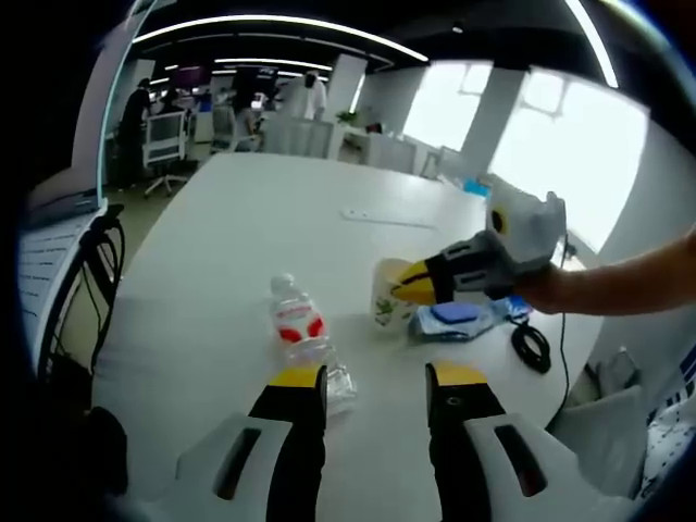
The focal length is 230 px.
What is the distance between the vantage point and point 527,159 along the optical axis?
78.91 inches

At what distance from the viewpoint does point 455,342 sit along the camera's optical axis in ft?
1.065

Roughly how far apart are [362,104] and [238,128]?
4.171 metres

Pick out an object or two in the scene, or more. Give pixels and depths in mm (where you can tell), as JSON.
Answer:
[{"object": "black cable", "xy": [531, 346]}, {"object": "blue packet", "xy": [455, 318], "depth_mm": 351}]

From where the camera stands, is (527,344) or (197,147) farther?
(197,147)

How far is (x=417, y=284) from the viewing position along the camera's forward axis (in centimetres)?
24.2

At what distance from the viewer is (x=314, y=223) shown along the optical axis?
0.479 meters

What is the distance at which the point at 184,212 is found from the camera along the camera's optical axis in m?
0.374

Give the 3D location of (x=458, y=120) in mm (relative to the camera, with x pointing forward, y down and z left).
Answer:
(2815, -2276, -1350)

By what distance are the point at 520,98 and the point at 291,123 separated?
2.734m

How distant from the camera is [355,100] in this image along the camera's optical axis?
4647 mm

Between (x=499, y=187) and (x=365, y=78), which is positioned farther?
(x=365, y=78)

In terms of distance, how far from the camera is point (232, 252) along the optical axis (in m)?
0.334

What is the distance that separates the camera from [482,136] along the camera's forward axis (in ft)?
8.063

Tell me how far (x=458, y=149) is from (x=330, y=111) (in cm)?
324.9

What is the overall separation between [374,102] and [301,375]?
20.467 ft

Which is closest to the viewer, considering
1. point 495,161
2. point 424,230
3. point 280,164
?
point 424,230

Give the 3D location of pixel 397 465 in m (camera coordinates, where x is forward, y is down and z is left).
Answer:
(0.165, 0.195, -0.027)
